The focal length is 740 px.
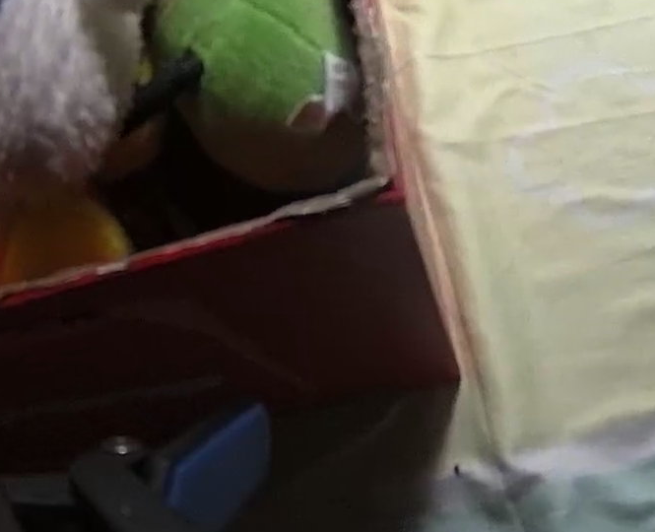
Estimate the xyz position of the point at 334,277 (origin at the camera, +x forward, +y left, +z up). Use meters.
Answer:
(0.167, -0.002, -0.003)

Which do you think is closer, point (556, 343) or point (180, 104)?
point (180, 104)

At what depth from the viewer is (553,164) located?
27.6 centimetres

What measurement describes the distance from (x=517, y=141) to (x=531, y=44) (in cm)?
5.2

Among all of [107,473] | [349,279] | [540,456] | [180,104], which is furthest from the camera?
[540,456]

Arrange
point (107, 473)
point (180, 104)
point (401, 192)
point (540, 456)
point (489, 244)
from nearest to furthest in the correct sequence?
1. point (107, 473)
2. point (401, 192)
3. point (180, 104)
4. point (540, 456)
5. point (489, 244)

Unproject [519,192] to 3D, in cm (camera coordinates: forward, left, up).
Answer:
(27.5, -7.4, 2.8)

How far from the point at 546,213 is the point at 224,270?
155 millimetres

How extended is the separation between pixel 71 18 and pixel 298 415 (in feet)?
0.519

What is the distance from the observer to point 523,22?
310 mm

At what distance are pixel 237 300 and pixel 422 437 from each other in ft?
0.344

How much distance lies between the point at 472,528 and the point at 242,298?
0.388ft

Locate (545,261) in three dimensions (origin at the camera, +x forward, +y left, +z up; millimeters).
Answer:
(261, -80, 1)

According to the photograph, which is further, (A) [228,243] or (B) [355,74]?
(B) [355,74]

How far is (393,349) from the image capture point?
0.213 meters

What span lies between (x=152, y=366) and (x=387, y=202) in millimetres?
91

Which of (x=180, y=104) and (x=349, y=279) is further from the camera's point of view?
(x=180, y=104)

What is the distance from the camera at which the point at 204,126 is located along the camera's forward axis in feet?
0.631

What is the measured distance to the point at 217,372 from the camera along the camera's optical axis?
0.685 feet

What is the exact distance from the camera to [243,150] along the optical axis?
0.628ft

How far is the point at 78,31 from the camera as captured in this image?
15.5cm

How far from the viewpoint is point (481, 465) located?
23.6 cm

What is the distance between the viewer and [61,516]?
9.5 cm
